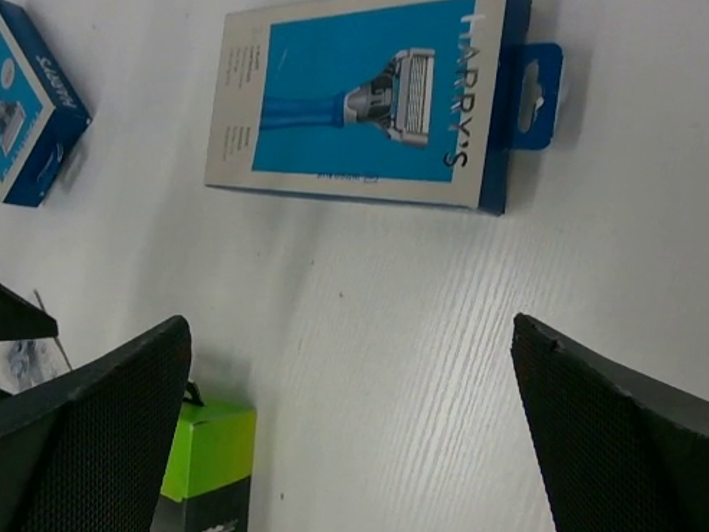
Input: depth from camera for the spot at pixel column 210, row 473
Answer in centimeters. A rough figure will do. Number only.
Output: 35
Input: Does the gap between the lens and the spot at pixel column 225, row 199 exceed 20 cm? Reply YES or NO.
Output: YES
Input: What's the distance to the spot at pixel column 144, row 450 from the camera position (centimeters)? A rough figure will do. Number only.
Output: 12
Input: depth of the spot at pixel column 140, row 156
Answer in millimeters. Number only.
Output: 457
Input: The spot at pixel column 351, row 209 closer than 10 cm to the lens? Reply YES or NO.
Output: NO
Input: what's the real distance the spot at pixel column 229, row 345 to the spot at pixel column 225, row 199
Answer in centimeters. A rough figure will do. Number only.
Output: 10
